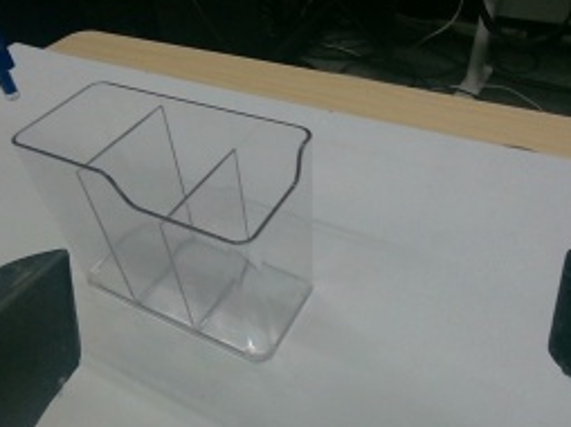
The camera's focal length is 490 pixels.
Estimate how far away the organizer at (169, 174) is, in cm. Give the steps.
Actual size ~ 11.1 cm
Opposite edges: (141, 307), (188, 101)
Size in pixels = sqrt((188 - 141)**2 + (307 - 101)**2) = 211 px
Distance from the camera = focal length * actual size / size in pixels = 490 * 11.1 / 211 = 25.8 cm
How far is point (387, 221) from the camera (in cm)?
30.6
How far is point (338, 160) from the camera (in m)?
0.355
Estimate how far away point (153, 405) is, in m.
0.231
